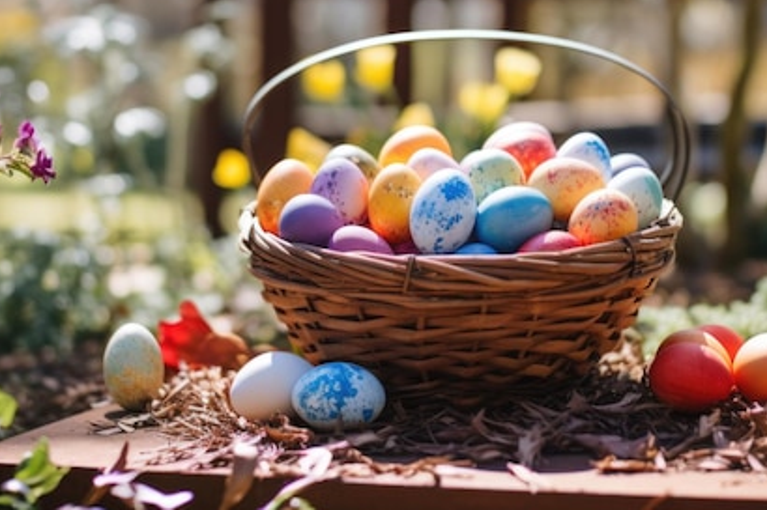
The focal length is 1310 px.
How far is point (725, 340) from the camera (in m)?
2.711
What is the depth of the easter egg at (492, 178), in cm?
266.8
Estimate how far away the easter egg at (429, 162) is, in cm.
272.9
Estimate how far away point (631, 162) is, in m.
2.902
